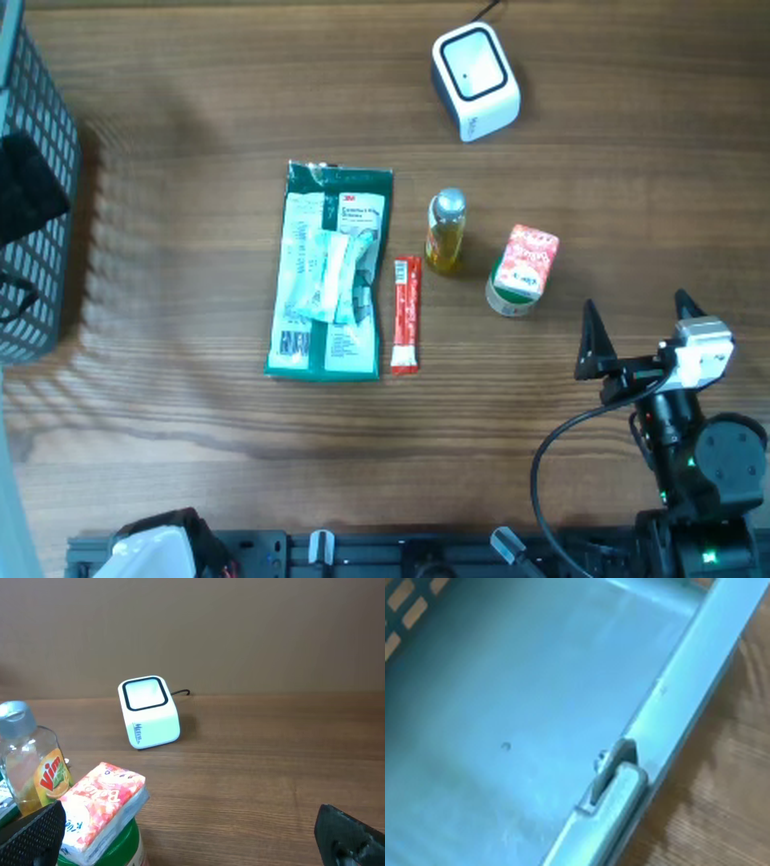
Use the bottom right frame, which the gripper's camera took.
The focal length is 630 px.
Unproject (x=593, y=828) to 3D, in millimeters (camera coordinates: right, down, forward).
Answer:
(4, 29, 169)

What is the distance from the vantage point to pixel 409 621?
492mm

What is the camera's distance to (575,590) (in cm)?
51.1

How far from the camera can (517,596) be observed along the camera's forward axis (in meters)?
0.51

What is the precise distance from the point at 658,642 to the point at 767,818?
0.509 feet

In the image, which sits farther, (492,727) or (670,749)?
(492,727)

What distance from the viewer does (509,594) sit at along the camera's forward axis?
51.4 centimetres

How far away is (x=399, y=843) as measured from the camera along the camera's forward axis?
1.458ft

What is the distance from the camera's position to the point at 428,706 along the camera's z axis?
481 mm

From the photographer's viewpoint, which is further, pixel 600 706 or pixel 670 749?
pixel 600 706

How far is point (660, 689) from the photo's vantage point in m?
0.19

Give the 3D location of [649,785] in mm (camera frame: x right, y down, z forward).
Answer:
(21, 19, 181)

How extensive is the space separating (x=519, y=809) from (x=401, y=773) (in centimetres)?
9.2

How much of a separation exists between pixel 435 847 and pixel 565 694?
14.5cm

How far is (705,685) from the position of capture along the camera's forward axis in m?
0.19

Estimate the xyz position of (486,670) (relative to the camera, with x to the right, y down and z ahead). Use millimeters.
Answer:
(-69, -40, 490)

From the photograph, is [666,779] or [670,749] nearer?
[670,749]

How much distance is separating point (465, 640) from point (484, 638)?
0.60 inches

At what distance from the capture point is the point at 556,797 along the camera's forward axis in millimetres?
445

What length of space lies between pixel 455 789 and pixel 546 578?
0.19 meters
